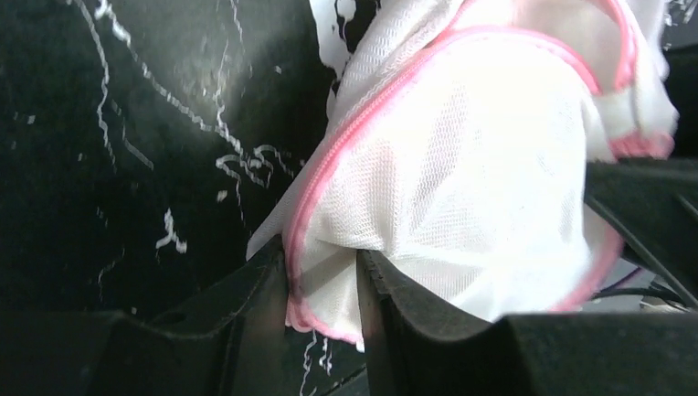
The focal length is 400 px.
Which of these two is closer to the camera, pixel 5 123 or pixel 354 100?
pixel 5 123

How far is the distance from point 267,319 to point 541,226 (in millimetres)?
119

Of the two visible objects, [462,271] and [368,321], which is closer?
[368,321]

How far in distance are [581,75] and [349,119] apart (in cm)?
9.7

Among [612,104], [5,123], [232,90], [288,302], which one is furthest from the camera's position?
[612,104]

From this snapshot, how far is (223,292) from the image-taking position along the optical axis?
0.294ft

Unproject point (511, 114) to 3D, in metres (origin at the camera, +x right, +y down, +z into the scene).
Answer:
(0.057, -0.029, 0.141)

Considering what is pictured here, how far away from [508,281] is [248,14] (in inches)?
5.52

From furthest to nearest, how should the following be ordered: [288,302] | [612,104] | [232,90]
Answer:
[612,104]
[288,302]
[232,90]

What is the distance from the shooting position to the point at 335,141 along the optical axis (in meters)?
0.118

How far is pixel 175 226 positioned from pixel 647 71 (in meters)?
0.180

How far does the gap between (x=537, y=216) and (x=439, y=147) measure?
0.057 meters

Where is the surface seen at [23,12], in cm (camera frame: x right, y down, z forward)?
(-7.1, -4.0, 8.1)

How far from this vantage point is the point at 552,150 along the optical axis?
0.152 metres

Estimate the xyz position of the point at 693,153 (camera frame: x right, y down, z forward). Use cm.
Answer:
(17.6, -2.3, 20.9)

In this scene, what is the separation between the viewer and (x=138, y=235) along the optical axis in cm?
11.6

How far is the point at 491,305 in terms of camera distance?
17.0 cm

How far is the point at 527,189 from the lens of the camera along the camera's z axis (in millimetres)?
153

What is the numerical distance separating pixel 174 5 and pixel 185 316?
0.253ft

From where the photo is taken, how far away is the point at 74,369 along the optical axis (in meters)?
0.030

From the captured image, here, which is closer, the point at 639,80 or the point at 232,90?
the point at 232,90

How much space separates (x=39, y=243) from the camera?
101 mm

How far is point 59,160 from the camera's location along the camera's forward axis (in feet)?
0.315
